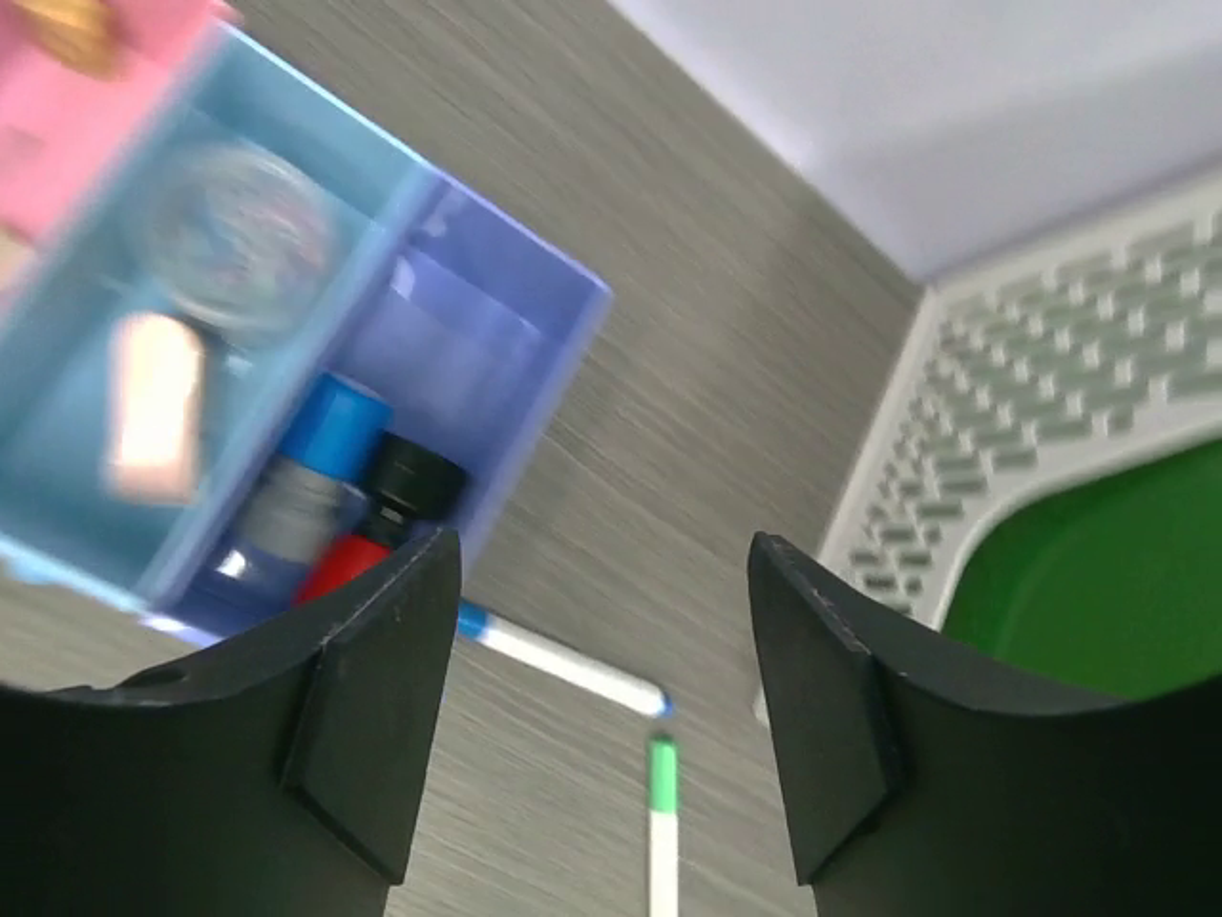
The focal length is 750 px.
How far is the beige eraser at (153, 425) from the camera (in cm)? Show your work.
Real span ≈ 6.1 cm
Endpoints: (149, 501), (160, 316)
Apparent span = √((160 - 149)² + (501 - 316)²) = 185 px
Distance = focal length × real span / apparent span = 750 × 6.1 / 185 = 24.7 cm
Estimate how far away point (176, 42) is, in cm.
26.6
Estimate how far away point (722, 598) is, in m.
0.358
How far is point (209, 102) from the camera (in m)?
0.244
